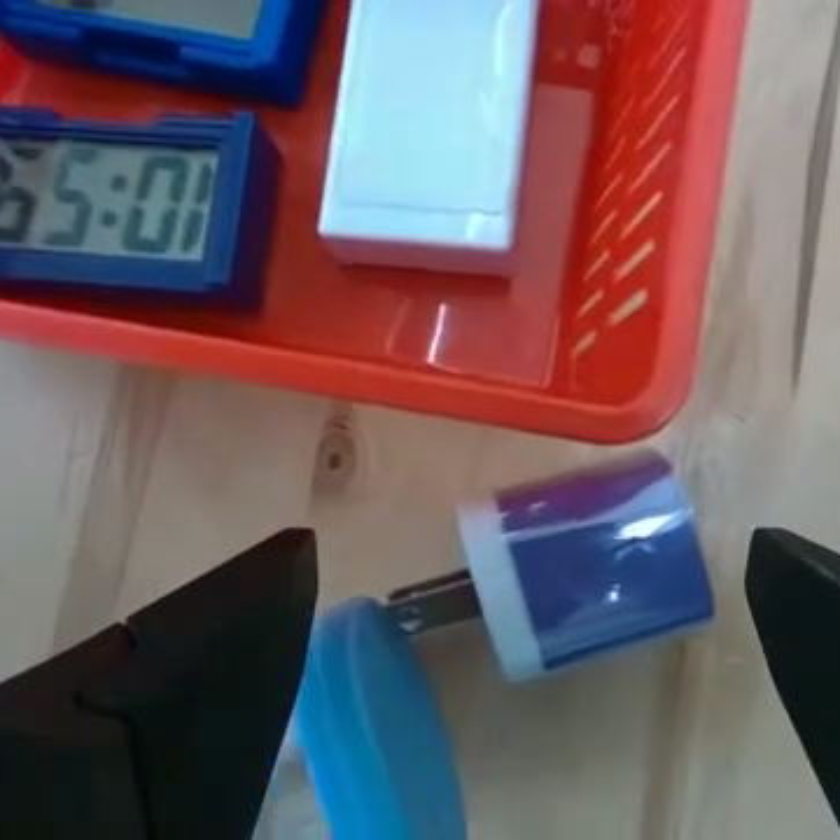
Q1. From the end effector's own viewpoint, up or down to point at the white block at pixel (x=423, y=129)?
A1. up

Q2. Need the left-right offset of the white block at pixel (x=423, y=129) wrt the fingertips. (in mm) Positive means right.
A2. -19

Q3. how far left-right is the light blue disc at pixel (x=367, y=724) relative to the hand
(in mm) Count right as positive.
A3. -24

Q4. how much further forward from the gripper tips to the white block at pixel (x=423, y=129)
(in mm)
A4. 46

